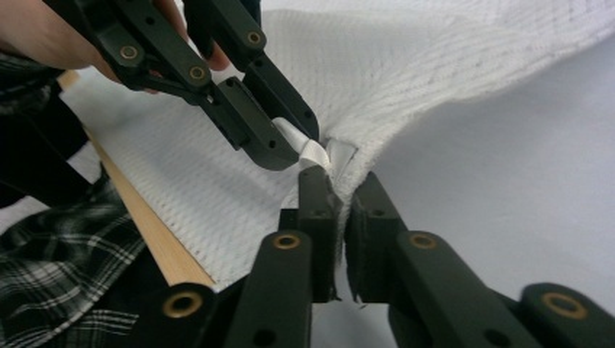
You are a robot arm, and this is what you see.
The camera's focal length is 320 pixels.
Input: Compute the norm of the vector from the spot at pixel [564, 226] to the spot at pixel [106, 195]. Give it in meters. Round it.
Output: They're about 0.41m apart.
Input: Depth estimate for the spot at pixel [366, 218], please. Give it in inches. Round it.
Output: That's 3in.
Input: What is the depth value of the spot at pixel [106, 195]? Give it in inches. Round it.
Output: Roughly 14in from the viewpoint.
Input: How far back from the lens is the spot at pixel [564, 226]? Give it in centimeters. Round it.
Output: 13cm, roughly.
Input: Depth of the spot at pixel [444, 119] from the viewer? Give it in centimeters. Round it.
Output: Somewhere near 17cm.
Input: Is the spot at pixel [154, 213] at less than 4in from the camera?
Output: no
